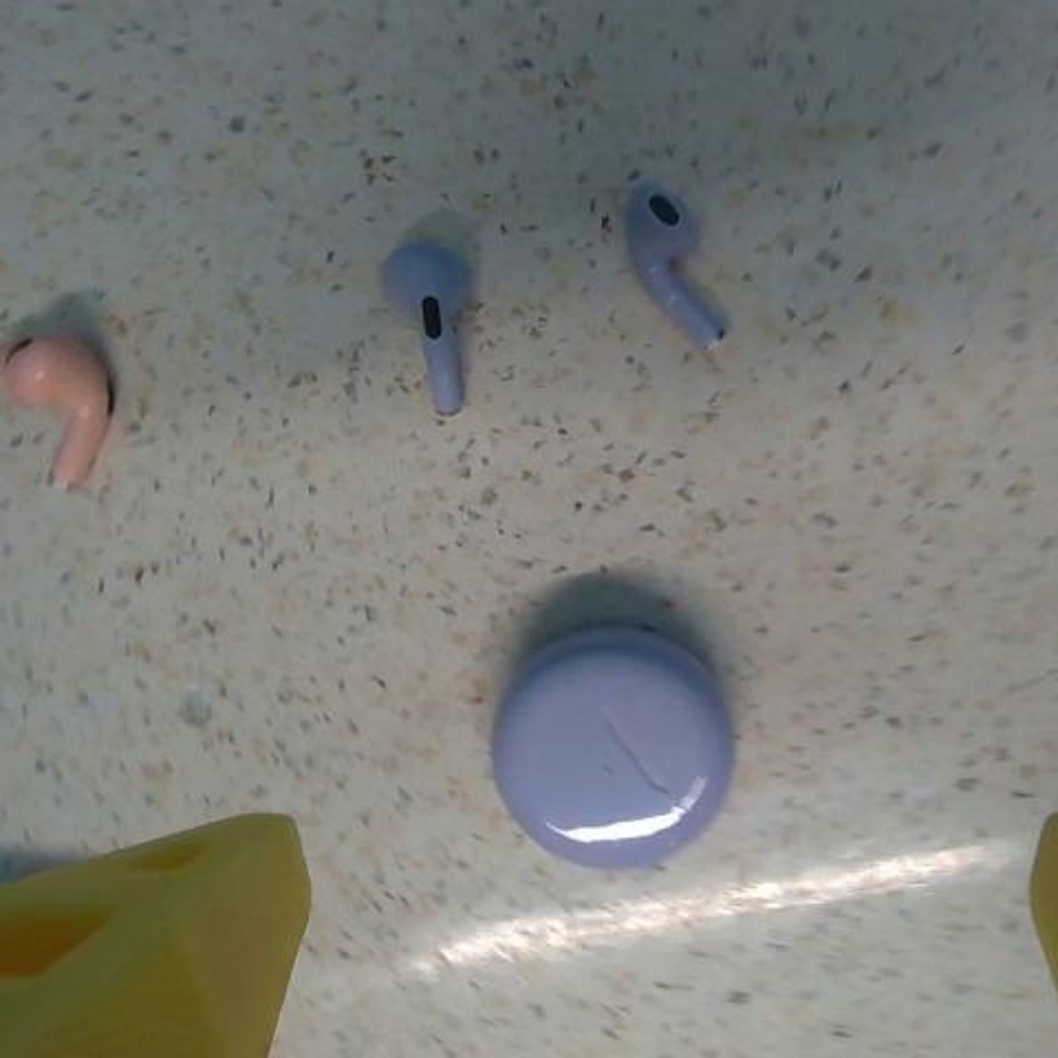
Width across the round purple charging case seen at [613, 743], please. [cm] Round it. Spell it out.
Five centimetres
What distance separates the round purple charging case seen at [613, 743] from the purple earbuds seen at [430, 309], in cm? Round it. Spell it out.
Nine centimetres
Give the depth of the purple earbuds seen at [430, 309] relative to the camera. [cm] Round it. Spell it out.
Sixteen centimetres
